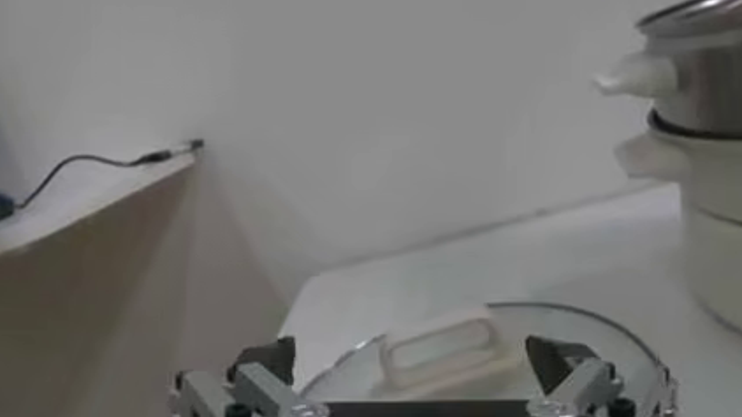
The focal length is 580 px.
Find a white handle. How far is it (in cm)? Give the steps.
Position in the image: (468, 329)
Endpoints: (432, 321), (449, 374)
Apparent size = sqrt((449 - 432)^2 + (374 - 321)^2) = 56 px
Physical size: about 4.1 cm
Distance = focal length * physical size / apparent size = 580 * 4.1 / 56 = 42.5 cm
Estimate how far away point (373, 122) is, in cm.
73.5
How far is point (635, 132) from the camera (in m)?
0.71
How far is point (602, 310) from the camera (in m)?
0.49
